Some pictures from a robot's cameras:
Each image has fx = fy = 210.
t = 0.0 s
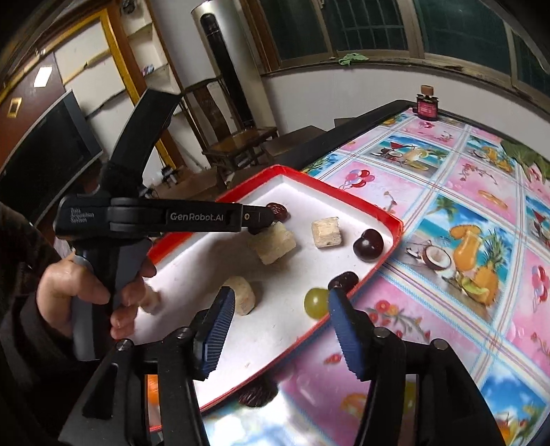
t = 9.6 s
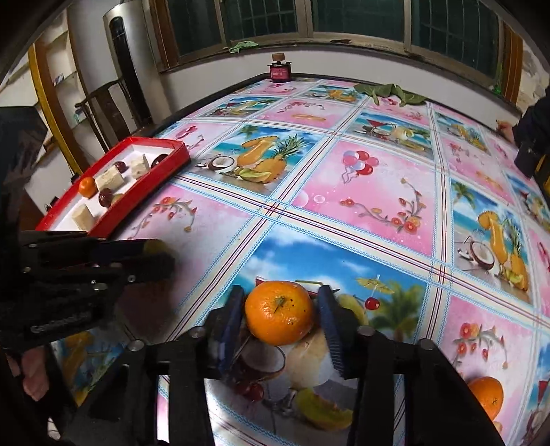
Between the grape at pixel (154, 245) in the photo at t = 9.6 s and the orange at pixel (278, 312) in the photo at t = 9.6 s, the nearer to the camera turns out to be the orange.
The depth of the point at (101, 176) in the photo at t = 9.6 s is 22 centimeters.
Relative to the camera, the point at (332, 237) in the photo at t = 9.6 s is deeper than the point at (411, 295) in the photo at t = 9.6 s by 4 centimeters.
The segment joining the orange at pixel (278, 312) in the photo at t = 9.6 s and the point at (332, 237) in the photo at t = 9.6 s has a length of 8 centimeters.
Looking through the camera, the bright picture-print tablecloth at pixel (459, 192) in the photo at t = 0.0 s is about 21 centimeters away.
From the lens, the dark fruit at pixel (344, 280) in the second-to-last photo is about 16 centimeters away.
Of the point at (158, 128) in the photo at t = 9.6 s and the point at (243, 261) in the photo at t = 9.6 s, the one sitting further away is the point at (158, 128) in the photo at t = 9.6 s.
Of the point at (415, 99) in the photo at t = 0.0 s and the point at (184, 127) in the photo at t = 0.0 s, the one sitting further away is the point at (184, 127) in the photo at t = 0.0 s.
